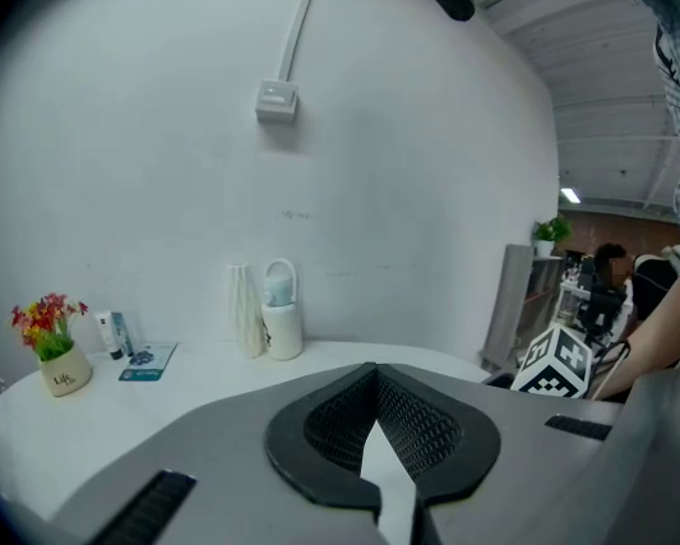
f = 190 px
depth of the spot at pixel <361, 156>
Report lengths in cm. About 46.7 cm.
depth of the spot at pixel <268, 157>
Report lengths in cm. About 41.1 cm.
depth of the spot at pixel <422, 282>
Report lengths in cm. About 62.3 cm.
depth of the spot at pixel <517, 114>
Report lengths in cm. About 59.5 cm.
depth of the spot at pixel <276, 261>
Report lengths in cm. About 42.1 cm.
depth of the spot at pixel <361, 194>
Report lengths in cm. About 49.3 cm.
